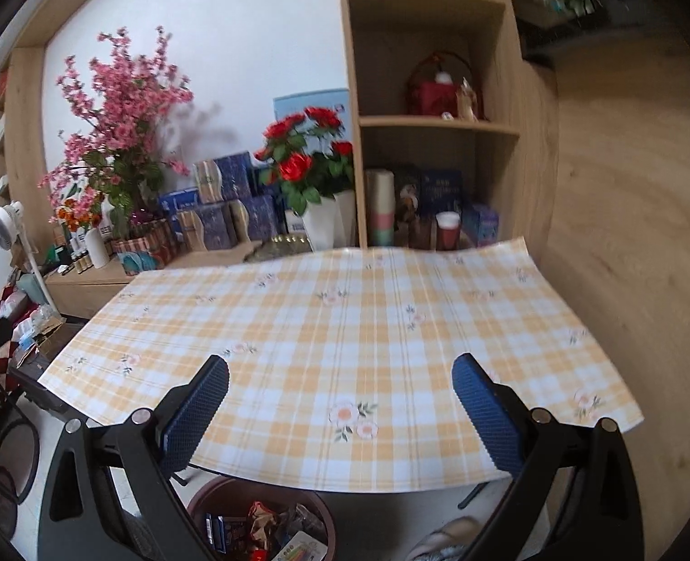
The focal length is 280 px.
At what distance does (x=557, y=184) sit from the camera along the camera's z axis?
0.56 m

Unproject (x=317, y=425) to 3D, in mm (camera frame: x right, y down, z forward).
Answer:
(-35, 184, 323)

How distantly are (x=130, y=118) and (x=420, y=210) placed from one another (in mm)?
1131

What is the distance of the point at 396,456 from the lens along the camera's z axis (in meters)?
0.28

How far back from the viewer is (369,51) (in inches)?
28.19

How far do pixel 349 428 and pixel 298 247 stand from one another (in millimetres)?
670

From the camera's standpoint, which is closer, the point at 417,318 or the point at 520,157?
the point at 417,318

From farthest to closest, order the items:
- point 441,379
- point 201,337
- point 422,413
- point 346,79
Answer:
1. point 346,79
2. point 201,337
3. point 441,379
4. point 422,413

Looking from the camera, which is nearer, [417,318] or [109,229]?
[417,318]

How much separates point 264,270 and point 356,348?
0.38 metres

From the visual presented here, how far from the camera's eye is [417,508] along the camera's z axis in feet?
1.79

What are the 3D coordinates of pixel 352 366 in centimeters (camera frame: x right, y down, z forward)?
(1.2, 13.0, 41.1)

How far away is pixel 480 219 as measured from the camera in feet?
2.47

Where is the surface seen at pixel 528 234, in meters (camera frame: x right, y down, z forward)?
(0.509, -0.128, 0.650)

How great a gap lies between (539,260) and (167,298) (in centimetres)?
104.0

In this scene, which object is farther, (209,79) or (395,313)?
(209,79)

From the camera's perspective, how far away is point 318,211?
0.71 metres

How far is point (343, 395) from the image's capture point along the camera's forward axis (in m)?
0.36

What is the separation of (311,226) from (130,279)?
763mm

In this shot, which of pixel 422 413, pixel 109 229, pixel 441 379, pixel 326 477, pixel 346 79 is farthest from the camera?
pixel 109 229

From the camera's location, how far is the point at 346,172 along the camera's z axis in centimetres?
66.1

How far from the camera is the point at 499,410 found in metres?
0.07

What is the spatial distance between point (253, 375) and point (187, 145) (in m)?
1.07
